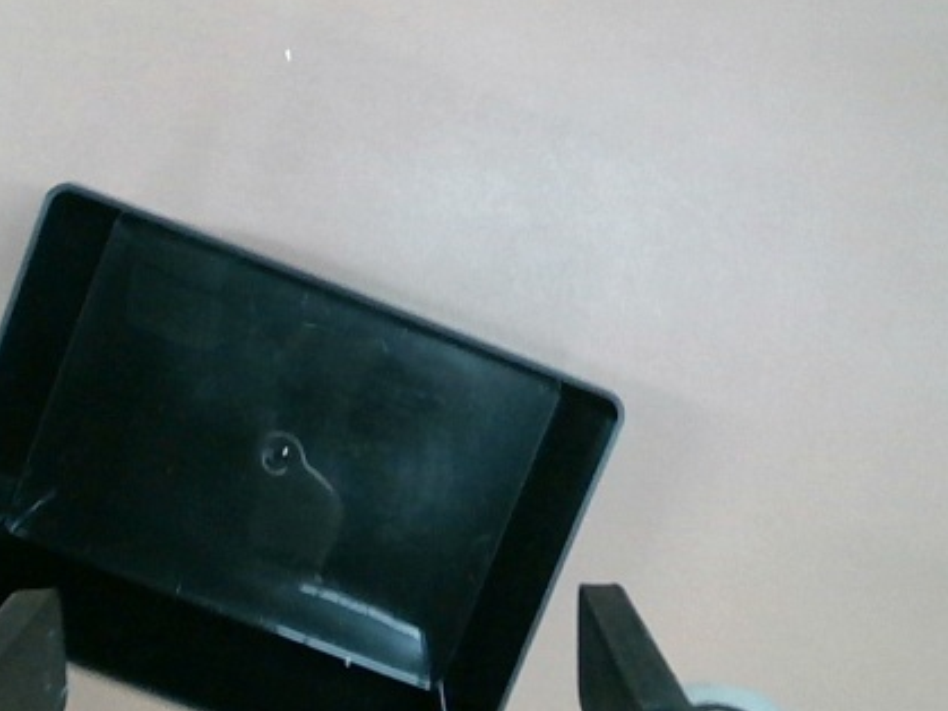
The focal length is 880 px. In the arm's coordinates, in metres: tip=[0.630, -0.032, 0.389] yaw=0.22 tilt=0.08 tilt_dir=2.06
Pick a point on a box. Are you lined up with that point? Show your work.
Box: pixel (259, 483)
Spot straight below the gripper: (368, 352)
Gap right in the image ≈ -0.072 m
Gap up in the image ≈ -0.083 m
Image right, in the arm's axes = (cos(yaw), sin(yaw)) = (cos(0.22), sin(0.22)) = (0.976, 0.218)
Image up, in the arm's axes = (-sin(yaw), cos(yaw)) = (-0.218, 0.976)
Move = gap right · image right + gap up · image up = -0.072 · (0.976, 0.218) + (-0.083) · (-0.218, 0.976) = (-0.052, -0.097) m
Goal = tip + move = (0.630, -0.032) + (-0.052, -0.097) = (0.578, -0.129) m
Distance to move = √((-0.052)² + (-0.097)²) = 0.110 m
Lined up (within 0.02 m)? 0.110 ≥ 0.02, so no
